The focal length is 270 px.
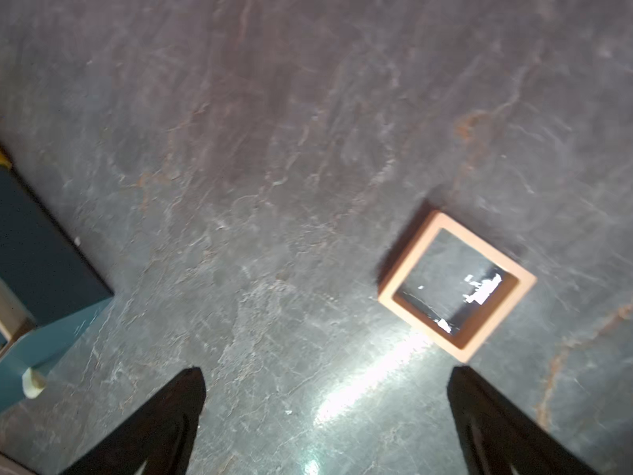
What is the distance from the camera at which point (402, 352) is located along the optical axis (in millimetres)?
205

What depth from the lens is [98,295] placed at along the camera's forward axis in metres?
0.24

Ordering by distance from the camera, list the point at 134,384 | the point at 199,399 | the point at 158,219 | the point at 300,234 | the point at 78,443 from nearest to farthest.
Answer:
the point at 199,399, the point at 300,234, the point at 158,219, the point at 134,384, the point at 78,443

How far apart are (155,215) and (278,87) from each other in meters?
0.15

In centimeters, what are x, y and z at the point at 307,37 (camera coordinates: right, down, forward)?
(-0.6, -13.3, 18.6)

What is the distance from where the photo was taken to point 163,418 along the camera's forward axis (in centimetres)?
7.6

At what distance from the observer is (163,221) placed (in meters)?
0.23

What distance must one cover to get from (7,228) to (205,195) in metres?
0.17

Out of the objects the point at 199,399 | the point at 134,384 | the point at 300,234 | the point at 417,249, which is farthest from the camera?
the point at 134,384

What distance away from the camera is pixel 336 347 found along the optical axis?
8.53 inches

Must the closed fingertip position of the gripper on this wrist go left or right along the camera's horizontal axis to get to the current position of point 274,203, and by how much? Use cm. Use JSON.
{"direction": "left", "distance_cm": 3.5}

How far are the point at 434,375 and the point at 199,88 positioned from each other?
0.905ft

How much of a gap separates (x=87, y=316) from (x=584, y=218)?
0.40 meters

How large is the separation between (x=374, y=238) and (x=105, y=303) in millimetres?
255

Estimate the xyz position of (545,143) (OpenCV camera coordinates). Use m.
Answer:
(0.145, -0.056, 0.164)

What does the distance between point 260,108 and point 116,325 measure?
23.9 cm

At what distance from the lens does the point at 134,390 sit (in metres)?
0.27

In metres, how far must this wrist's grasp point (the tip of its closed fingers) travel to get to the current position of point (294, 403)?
0.16

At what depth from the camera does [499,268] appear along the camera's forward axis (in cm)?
18.1

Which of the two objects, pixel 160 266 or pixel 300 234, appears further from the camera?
pixel 160 266

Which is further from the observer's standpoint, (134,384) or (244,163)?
(134,384)

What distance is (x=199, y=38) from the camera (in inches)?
8.02

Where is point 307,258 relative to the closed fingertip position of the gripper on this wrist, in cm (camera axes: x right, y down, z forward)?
(-1.0, -3.4, 11.5)

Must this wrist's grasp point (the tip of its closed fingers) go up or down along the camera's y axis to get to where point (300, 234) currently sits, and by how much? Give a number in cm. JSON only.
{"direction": "up", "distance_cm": 5.1}

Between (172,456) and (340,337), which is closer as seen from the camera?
(172,456)

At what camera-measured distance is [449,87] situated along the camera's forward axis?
17.2cm

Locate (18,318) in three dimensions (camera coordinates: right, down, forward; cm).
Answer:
(-30.1, 7.6, 27.4)
